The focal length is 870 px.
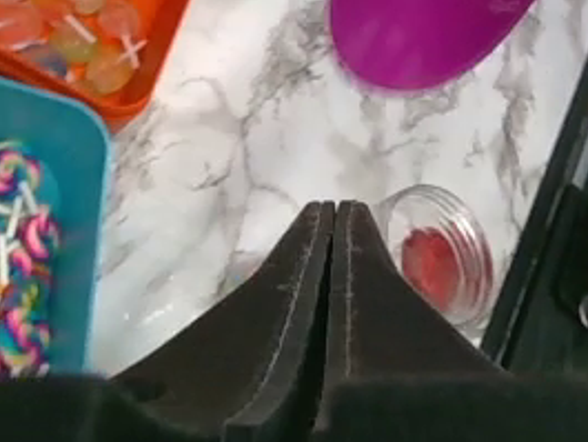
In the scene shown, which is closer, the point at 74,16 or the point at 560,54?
the point at 74,16

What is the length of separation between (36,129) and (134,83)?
59mm

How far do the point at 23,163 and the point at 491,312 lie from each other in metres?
0.305

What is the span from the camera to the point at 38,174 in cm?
39.9

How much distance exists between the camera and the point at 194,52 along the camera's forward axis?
1.592 ft

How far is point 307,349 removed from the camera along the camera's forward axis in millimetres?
87

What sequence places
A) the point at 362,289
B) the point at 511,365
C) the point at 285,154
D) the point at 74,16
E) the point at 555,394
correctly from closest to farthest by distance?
the point at 555,394 → the point at 362,289 → the point at 74,16 → the point at 285,154 → the point at 511,365

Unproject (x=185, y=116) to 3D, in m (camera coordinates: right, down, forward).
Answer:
(-0.057, -0.056, 0.467)

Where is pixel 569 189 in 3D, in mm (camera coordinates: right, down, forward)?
(207, -23, 640)

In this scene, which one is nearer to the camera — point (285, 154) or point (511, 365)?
point (285, 154)

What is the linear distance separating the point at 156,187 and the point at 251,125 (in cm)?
7.5

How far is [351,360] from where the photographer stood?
82 millimetres

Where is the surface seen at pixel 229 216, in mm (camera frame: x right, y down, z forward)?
(-33, -3, 464)

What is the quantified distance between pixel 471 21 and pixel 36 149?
0.735 ft

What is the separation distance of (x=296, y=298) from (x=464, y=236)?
0.468 meters

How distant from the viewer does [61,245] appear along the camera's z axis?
38.7 cm

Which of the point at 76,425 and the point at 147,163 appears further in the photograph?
the point at 147,163

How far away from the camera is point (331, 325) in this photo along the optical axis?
93 millimetres

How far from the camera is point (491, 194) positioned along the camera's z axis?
0.594 metres

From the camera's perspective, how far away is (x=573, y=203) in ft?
2.088

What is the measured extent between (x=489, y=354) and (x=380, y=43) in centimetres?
33.8

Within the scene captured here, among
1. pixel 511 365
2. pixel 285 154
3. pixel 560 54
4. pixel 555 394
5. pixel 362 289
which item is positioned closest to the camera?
pixel 555 394

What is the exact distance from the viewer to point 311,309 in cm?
9.8
